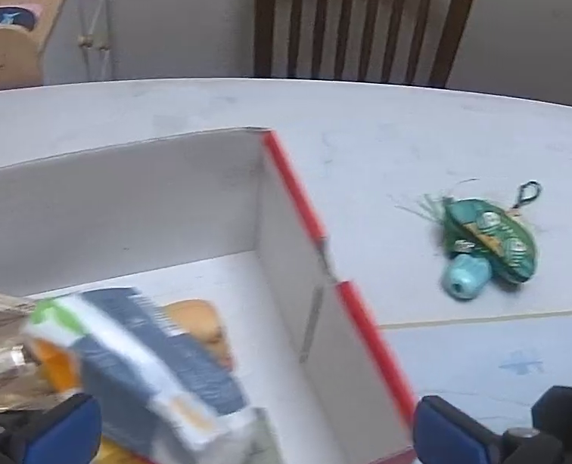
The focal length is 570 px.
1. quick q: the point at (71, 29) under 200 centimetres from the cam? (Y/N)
Y.
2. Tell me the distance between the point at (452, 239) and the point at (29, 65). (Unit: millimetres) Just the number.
449
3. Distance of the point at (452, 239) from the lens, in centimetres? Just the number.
41.3
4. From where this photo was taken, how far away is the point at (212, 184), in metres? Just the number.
0.345
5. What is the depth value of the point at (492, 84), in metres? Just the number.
1.354
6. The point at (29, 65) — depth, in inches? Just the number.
20.9
